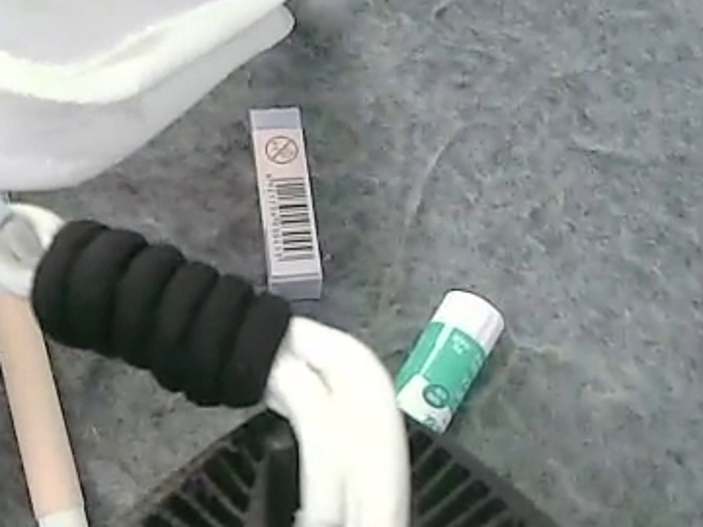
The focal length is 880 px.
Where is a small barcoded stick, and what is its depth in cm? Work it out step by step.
Position in the image: (284, 198)
Endpoints: (260, 207), (312, 202)
Span in the image = √((312 − 260)² + (207 − 202)²) = 52 px
Physical span ≈ 1.7 cm
Depth = focal length × physical span ÷ span in the image = 880 × 1.7 ÷ 52 = 28.8 cm
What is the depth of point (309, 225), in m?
0.278
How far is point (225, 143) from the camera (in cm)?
29.1
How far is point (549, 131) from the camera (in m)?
0.315
